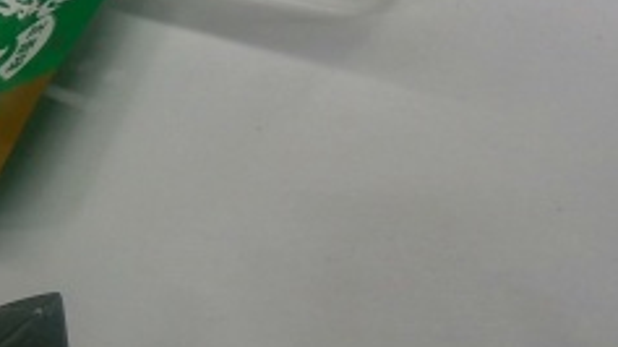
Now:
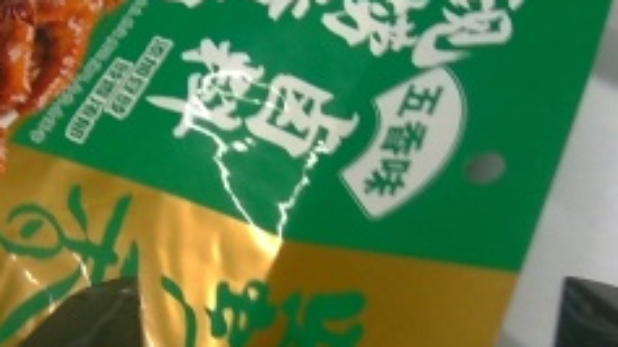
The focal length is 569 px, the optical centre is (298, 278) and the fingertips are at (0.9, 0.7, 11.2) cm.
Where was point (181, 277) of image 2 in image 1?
out of view
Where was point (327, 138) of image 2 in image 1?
out of view
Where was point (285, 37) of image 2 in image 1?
out of view
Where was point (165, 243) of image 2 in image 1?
out of view
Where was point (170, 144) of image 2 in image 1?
out of view
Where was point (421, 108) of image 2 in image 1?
[36, 32]
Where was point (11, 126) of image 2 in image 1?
out of view
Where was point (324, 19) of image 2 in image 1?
out of view
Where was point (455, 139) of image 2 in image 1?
[47, 38]
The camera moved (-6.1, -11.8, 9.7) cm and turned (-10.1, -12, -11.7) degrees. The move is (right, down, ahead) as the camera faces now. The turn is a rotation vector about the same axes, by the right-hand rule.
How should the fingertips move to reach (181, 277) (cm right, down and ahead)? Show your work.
In image 1: out of view, so can't triangulate
Depth by eye ≈ 12.6 cm
Right of the camera = (x − centre x) × depth ÷ focal length = (181 − 298) × 12.6 ÷ 569 = -2.6 cm
Down from the camera = (y − centre y) × depth ÷ focal length = (277 − 278) × 12.6 ÷ 569 = 0.0 cm
Offset = (right, down, depth) − fingertips = (-2.6, 0.0, 12.6) − (0.9, 0.7, 11.2) = (-3.5, -0.7, 1.4) cm
Is that point where the fingertips would close? no
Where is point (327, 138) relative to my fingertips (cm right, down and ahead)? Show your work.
In image 1: out of view, so can't triangulate
Depth by eye ≈ 13.4 cm
Right of the camera = (x − centre x) × depth ÷ focal length = (327 − 298) × 13.4 ÷ 569 = 0.7 cm
Down from the camera = (y − centre y) × depth ÷ focal length = (138 − 278) × 13.4 ÷ 569 = -3.3 cm
Offset = (right, down, depth) − fingertips = (0.7, -3.3, 13.4) − (0.9, 0.7, 11.2) = (-0.2, -4.0, 2.2) cm
Is that point where the fingertips would close? no
